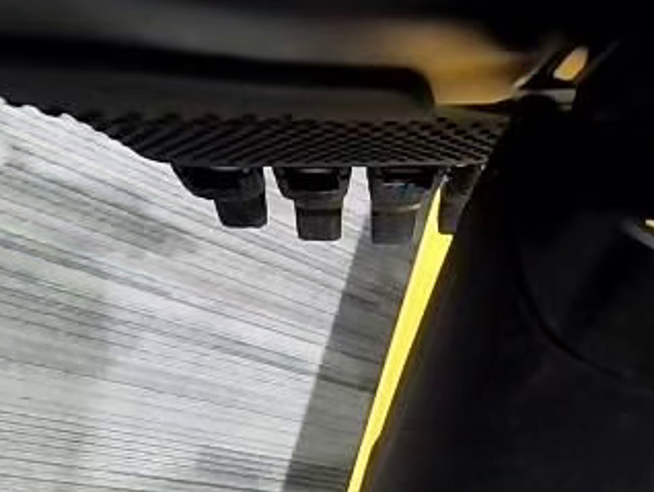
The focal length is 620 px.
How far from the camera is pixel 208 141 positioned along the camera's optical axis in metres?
0.088

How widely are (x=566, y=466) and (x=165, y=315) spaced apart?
59.6cm

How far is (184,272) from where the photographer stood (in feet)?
2.093

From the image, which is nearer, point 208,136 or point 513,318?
point 513,318

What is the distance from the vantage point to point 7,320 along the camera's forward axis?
563mm

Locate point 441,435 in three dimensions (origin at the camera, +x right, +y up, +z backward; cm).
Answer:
(1.3, -2.3, -7.2)

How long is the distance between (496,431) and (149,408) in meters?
0.604

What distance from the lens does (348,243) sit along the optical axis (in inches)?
29.01

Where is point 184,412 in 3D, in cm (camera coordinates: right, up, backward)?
(-14.7, -17.3, -63.9)

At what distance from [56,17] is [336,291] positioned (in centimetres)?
67.9

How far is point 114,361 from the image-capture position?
605 millimetres

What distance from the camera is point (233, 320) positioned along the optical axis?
66.5 centimetres

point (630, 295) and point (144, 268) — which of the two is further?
point (144, 268)

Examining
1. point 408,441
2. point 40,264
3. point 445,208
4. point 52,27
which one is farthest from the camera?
point 40,264

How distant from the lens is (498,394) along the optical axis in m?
0.067

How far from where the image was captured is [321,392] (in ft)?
2.360

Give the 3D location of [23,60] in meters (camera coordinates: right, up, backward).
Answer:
(-0.028, 0.017, -0.060)

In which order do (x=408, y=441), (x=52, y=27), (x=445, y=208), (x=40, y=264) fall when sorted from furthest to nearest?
(x=40, y=264) > (x=445, y=208) > (x=408, y=441) > (x=52, y=27)

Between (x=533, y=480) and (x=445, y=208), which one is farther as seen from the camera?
(x=445, y=208)

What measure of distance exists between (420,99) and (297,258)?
0.641 metres

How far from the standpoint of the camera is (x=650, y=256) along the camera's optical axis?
58mm

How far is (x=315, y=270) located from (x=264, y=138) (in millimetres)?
632
